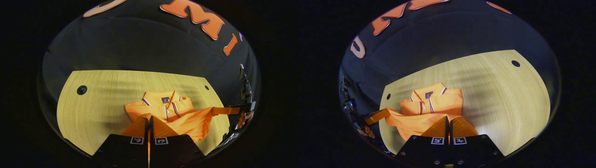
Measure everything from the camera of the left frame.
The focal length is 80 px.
Depth reading at the surface at (161, 72)?
=> 45.1 centimetres
Check whether the distance from the camera to the surface at (202, 41) is below 10 centimetres. Write 1 for yes and 0 for no.
=> 0
Let me know the depth of the wooden table at (100, 105).
=> 22.3 centimetres
